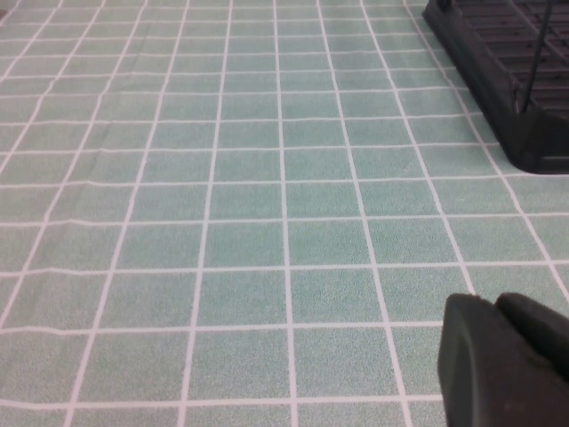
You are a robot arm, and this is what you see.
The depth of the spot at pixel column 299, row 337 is 26.5 centimeters.
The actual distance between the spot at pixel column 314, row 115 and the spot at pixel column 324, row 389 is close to 24.8 centimeters.
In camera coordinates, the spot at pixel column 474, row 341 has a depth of 9.0 centimeters.
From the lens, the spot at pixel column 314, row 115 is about 43.2 centimeters away.
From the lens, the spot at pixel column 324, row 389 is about 24.3 centimeters away.
